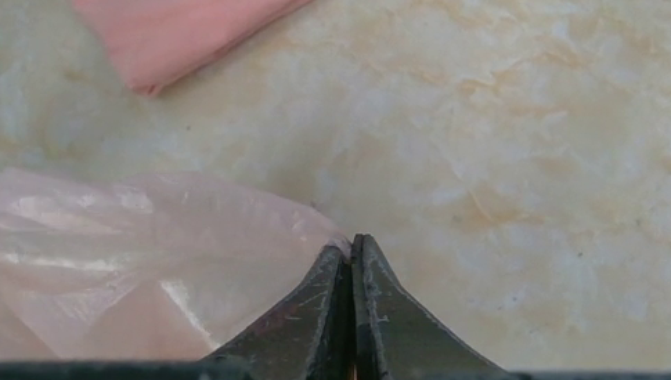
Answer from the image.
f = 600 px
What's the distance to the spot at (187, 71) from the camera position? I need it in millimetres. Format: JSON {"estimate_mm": 435}
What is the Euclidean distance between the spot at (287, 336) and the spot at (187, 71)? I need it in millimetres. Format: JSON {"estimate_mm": 378}
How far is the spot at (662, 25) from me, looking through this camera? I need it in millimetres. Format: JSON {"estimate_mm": 421}
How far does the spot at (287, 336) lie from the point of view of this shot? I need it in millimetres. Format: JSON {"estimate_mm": 86}
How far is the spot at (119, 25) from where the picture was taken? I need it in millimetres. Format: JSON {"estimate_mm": 434}
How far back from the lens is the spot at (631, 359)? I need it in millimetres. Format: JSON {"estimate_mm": 392}
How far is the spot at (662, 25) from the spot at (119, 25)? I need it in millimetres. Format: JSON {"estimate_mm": 396}
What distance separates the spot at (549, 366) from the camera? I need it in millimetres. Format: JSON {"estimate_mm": 397}
